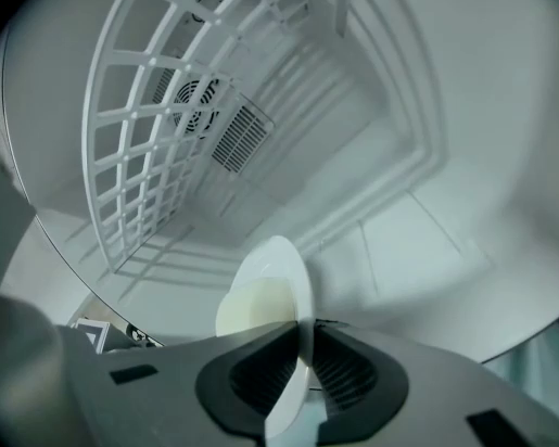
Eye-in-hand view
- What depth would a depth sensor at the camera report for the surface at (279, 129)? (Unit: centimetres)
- 19.2 cm
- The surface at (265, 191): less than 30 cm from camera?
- Yes
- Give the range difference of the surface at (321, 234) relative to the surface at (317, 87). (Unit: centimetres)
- 7.3 cm
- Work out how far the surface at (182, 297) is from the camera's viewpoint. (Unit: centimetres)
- 21.6 cm
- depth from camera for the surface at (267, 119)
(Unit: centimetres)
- 19.0 cm
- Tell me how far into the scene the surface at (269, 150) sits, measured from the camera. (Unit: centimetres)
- 21.0 cm
